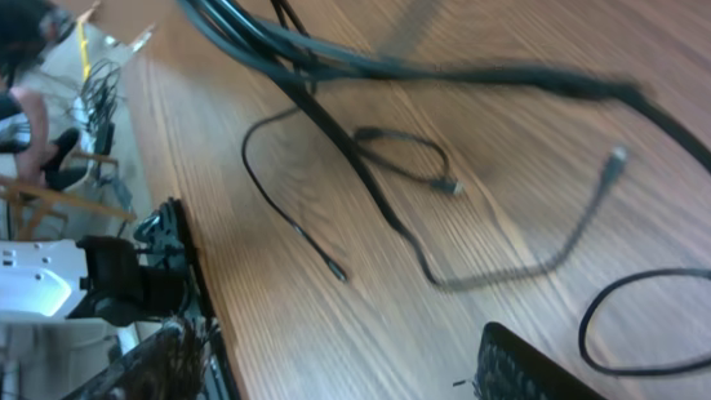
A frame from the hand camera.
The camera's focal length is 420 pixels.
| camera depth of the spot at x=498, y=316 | 385 millimetres |
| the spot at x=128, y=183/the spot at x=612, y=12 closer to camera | The spot at x=612, y=12 |
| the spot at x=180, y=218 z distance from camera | 610 millimetres |
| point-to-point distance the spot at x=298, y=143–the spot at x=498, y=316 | 322 millimetres |
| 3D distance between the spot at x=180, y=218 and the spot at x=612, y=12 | 588 millimetres |
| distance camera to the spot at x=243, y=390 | 496 millimetres |
